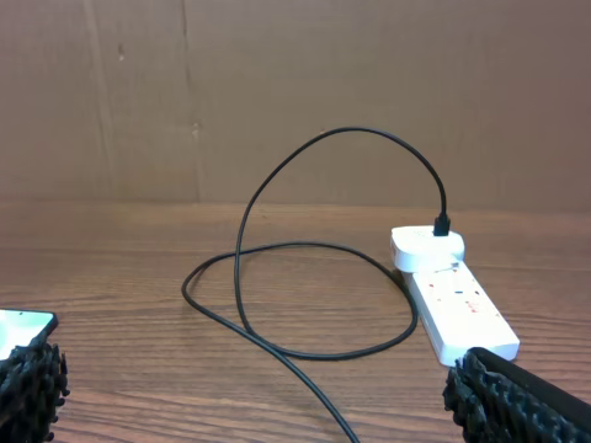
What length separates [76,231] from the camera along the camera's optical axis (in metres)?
0.544

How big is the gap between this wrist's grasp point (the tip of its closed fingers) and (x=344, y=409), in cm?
22.8

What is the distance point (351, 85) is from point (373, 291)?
0.290 m

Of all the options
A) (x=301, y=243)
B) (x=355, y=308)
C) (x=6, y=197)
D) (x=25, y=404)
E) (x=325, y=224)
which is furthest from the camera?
(x=6, y=197)

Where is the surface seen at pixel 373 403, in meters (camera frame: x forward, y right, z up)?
(0.300, 0.057, -0.134)

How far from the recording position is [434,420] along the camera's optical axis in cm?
28.8

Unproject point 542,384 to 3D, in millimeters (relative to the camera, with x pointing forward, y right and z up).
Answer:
(76, 45, -30)

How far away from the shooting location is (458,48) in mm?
532

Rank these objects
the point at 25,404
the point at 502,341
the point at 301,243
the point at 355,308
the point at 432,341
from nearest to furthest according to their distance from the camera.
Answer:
the point at 25,404
the point at 502,341
the point at 432,341
the point at 355,308
the point at 301,243

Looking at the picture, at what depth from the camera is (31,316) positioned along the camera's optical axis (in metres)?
0.364

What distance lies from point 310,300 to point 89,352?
212 mm

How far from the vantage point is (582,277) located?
0.455m

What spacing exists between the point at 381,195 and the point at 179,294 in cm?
34.7

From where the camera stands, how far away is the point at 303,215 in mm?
592

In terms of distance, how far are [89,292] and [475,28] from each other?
0.565m

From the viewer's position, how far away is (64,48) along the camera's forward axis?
543mm

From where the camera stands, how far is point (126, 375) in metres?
0.316

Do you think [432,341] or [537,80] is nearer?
[432,341]

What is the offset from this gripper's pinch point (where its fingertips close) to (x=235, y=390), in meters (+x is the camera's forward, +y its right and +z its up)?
(0.212, -0.040, -0.097)

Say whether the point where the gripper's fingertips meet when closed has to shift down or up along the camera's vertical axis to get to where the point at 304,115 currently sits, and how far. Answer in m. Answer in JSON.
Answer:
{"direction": "up", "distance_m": 0.187}

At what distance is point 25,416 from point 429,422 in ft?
0.908

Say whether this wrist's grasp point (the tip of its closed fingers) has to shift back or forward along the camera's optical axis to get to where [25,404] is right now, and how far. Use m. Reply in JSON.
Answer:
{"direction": "back", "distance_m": 0.020}

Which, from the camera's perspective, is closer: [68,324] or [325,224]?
[68,324]

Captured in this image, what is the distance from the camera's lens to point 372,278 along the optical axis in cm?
44.7

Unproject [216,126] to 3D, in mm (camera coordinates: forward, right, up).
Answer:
(584, -118, 141)

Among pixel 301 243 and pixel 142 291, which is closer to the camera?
pixel 142 291

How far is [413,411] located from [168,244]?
0.350 meters
